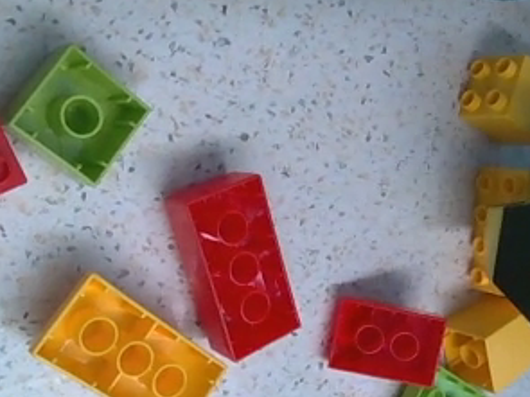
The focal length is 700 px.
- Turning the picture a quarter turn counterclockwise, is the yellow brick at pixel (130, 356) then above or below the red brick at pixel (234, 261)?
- Below
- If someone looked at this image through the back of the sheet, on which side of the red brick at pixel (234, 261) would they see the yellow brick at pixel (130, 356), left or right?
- Right
